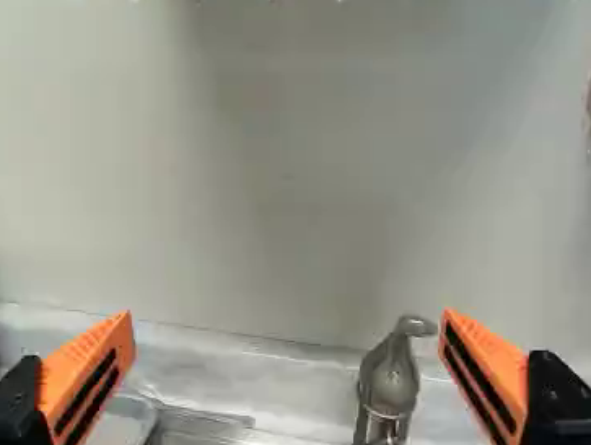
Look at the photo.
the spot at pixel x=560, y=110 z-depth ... 11.7 inches
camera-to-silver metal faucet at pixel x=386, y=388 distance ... 11.5 inches
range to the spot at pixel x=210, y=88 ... 13.0 inches
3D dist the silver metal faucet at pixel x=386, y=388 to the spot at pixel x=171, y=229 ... 10.2 inches
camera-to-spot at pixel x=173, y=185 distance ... 15.0 inches
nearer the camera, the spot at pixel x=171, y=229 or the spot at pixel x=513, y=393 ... the spot at pixel x=513, y=393
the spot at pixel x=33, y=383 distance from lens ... 4.4 inches
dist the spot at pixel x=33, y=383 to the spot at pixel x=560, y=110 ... 14.1 inches
